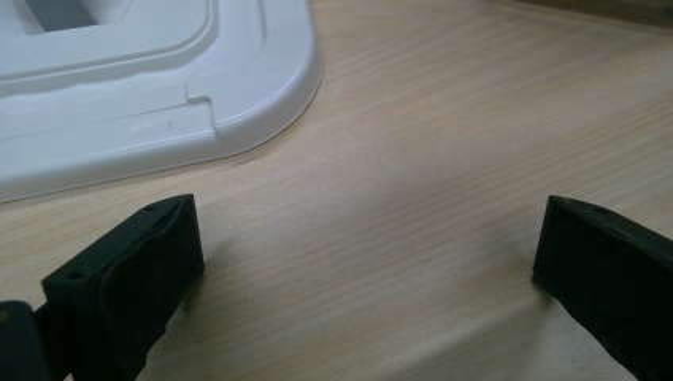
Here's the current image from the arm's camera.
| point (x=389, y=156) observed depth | 115 millimetres. |
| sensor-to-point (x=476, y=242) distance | 103 millimetres. |
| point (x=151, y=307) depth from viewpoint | 66 millimetres. |
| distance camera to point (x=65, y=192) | 109 millimetres. |
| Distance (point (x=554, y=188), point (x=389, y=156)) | 54 millimetres. |
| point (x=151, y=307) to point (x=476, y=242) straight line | 86 millimetres. |
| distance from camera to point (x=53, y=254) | 101 millimetres. |
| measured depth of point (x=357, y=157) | 115 millimetres. |
